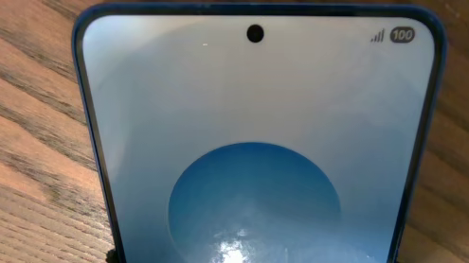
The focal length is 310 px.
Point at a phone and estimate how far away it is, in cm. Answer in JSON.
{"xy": [259, 102], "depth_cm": 6.5}
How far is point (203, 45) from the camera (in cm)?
6.0
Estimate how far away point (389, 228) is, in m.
0.077
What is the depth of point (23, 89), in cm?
7.4
